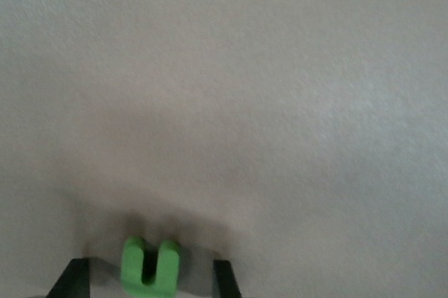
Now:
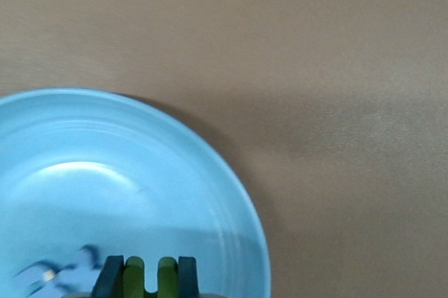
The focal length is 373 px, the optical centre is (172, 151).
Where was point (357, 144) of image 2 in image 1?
out of view
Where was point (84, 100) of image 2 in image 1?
out of view
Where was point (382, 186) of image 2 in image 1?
out of view
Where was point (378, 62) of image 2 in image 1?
out of view
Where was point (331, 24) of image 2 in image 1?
out of view
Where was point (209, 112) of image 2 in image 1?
out of view
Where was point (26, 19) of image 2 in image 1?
out of view
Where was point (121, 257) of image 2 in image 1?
on the gripper
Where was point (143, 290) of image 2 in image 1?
moved
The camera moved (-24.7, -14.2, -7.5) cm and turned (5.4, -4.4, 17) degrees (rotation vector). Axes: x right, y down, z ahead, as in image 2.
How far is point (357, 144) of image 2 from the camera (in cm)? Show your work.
Match in image 1: out of view, so can't triangulate
Depth ≈ 20.1 cm
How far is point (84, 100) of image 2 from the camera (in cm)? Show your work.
Match in image 1: out of view, so can't triangulate
Depth ≈ 18.1 cm
